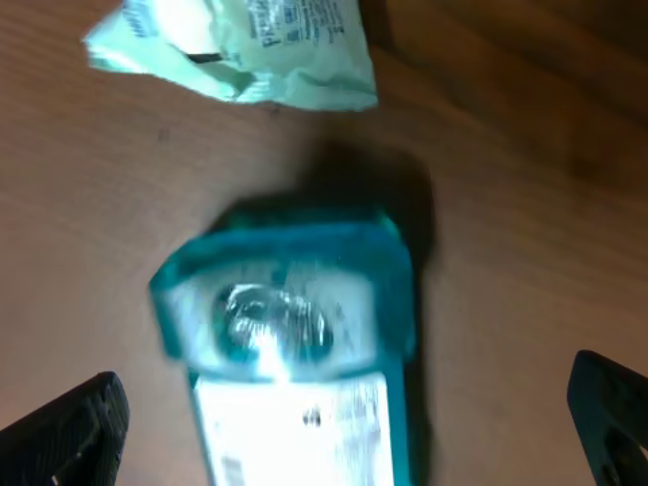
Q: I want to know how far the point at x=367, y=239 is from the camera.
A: 4.3 inches
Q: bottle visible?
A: Yes
